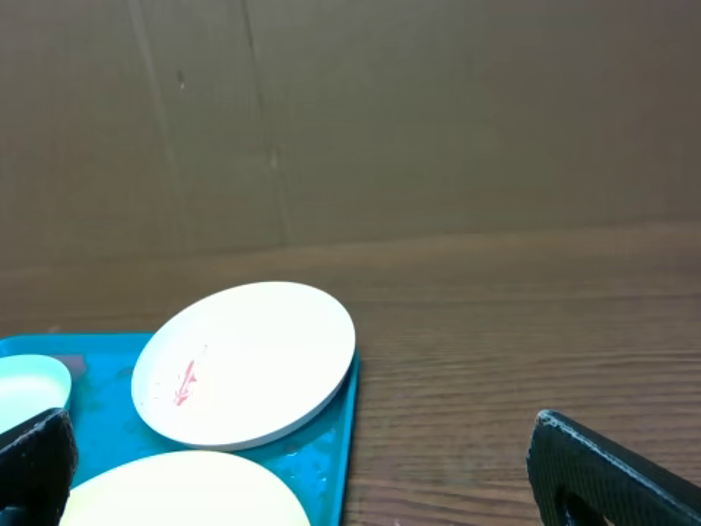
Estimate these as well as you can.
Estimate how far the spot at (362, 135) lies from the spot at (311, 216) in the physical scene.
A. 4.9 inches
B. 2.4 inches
A
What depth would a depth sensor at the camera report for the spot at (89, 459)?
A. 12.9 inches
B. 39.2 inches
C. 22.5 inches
A
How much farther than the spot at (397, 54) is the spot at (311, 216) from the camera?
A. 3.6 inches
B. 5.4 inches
A
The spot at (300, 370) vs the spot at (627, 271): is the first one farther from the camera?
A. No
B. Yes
A
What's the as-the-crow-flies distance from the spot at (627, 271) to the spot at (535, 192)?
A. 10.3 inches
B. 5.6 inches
B
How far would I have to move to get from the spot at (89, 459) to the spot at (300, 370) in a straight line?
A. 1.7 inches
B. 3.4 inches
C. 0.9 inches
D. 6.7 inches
D
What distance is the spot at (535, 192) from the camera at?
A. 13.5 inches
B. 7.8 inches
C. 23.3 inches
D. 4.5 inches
C
